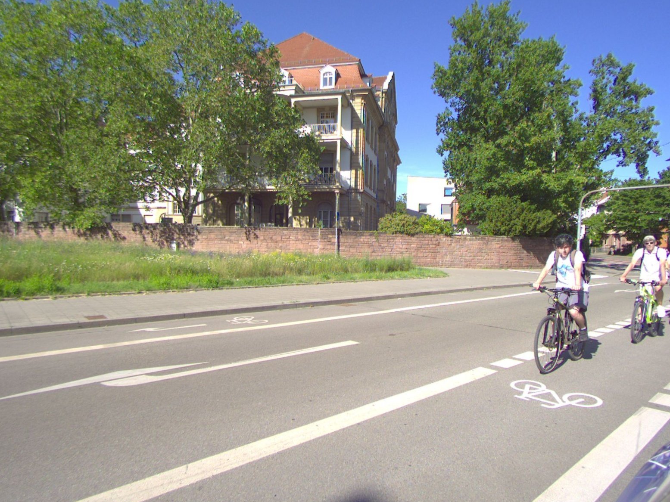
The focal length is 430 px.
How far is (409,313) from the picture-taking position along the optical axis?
10.3 metres

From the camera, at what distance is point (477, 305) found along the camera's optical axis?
1201cm

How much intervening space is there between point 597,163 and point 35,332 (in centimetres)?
3784

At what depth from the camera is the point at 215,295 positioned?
11322mm

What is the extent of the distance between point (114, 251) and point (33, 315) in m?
10.8

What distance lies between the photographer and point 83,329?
7.46 m

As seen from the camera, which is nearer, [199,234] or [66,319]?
[66,319]

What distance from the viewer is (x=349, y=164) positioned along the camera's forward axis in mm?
41014

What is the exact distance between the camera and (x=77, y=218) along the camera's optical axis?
103ft

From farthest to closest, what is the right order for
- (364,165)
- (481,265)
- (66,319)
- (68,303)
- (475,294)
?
(364,165)
(481,265)
(475,294)
(68,303)
(66,319)

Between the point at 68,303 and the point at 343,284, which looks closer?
the point at 68,303

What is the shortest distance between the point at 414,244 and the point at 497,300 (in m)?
15.9

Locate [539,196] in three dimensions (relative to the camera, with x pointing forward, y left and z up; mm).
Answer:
(32834, -15416, 3992)

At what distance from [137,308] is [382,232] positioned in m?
21.0

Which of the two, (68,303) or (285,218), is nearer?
(68,303)

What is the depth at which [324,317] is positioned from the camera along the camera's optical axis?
938 cm

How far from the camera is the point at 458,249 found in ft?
97.2

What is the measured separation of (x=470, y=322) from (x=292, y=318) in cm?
378

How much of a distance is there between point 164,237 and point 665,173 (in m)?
84.3

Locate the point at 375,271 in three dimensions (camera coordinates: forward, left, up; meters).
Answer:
(19.60, -1.82, -0.90)

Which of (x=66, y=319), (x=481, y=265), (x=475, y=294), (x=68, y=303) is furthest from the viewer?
(x=481, y=265)

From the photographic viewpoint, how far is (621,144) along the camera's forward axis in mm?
30276

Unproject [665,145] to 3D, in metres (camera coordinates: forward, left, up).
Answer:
(28.30, -21.24, 6.54)
